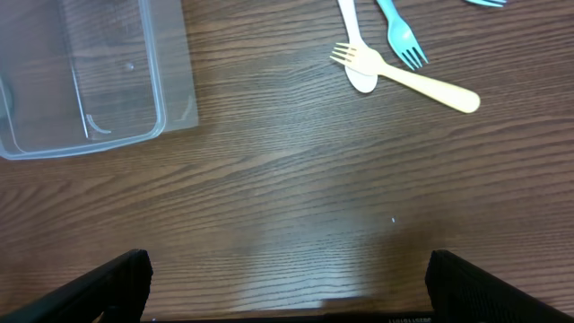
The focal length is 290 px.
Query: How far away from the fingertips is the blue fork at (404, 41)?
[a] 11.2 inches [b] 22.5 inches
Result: a
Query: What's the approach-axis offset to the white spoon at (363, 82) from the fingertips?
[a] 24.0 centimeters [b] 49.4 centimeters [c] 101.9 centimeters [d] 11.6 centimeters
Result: a
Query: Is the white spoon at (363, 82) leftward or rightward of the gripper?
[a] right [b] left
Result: a
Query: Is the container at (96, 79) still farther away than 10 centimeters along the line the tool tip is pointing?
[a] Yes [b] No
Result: a
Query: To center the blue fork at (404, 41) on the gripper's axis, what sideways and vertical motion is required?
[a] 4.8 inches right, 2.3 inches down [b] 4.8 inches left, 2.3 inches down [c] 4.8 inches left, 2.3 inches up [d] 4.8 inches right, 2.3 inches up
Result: d
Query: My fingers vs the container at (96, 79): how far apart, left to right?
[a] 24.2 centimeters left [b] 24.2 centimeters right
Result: a
